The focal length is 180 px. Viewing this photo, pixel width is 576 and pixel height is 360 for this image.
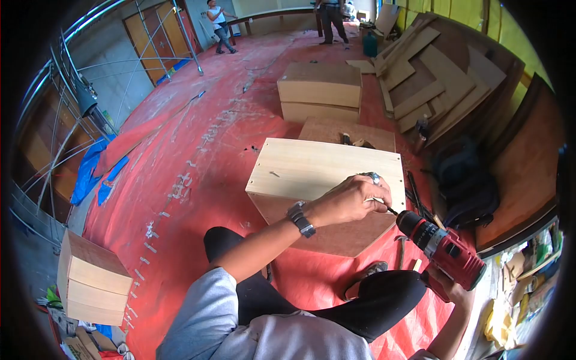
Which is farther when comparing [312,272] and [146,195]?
[146,195]

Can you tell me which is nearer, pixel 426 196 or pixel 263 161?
pixel 263 161

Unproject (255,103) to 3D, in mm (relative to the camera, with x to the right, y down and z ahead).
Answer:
(-361, -886, 1726)

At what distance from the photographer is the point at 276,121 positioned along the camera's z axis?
4.936 feet

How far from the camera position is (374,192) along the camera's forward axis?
292 millimetres

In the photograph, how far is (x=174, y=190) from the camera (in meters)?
1.283

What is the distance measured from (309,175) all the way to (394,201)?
8.69 inches

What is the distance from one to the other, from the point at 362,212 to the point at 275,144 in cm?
32.6

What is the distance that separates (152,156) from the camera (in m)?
1.554

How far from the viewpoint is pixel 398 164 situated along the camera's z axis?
0.446 meters

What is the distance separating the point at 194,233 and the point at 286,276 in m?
0.664

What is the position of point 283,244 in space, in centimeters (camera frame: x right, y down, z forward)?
(-1.3, 9.7, 31.8)

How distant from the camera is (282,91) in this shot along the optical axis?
127.7cm

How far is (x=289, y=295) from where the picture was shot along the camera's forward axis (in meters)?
0.825

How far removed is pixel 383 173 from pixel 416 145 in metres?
1.027

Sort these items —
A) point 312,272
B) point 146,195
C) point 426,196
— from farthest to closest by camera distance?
point 146,195 → point 426,196 → point 312,272

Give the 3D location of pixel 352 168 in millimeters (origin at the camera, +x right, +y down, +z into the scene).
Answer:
(157, -53, 445)

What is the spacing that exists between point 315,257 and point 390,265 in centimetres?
43.4

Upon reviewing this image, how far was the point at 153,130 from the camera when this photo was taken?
1.795 m

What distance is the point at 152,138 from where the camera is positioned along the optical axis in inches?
68.97

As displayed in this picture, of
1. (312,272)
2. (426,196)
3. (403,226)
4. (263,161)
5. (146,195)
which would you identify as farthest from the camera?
(146,195)

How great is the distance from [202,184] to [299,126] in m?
0.872
